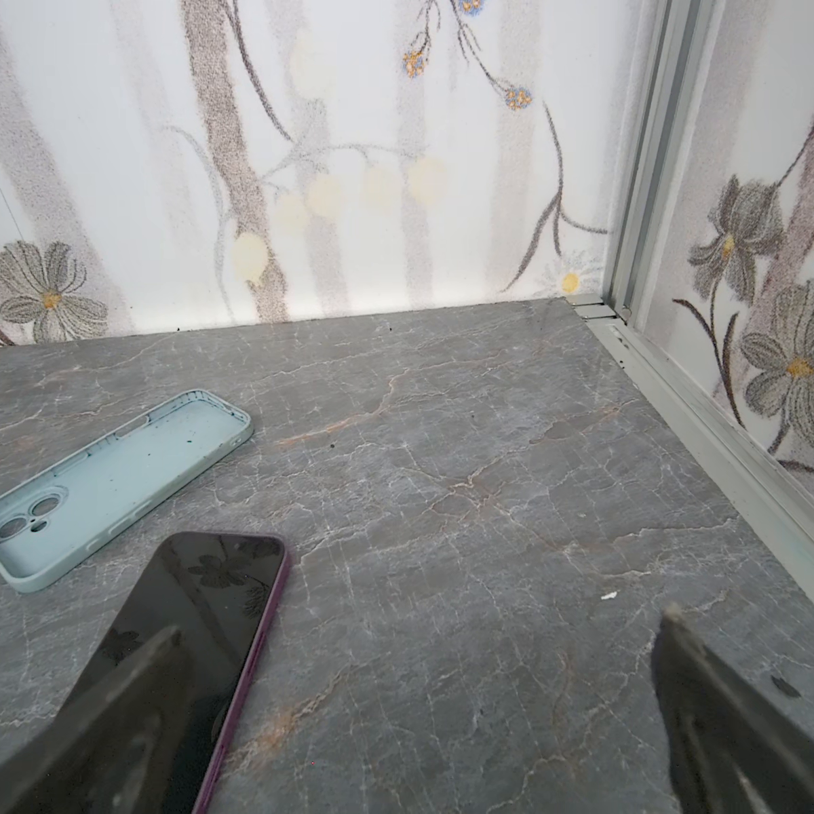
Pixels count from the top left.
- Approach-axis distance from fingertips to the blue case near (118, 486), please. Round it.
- About 17 cm
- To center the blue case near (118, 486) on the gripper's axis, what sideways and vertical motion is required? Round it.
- Left by 19 cm, down by 9 cm
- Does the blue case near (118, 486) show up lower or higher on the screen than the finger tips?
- Higher
